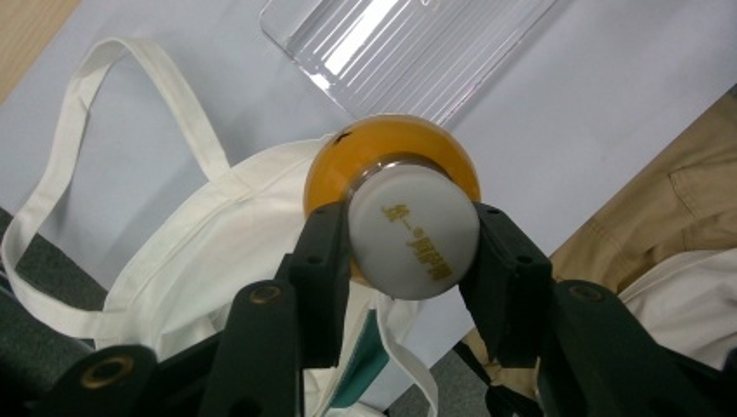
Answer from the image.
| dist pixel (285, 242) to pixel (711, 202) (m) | 0.462 |
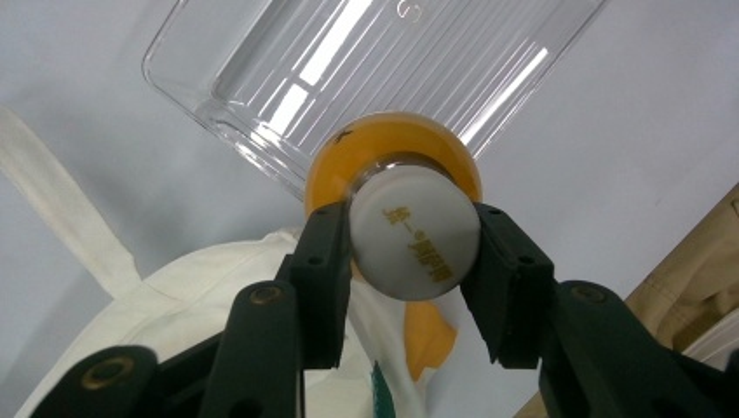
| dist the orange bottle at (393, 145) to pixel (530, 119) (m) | 0.181 |
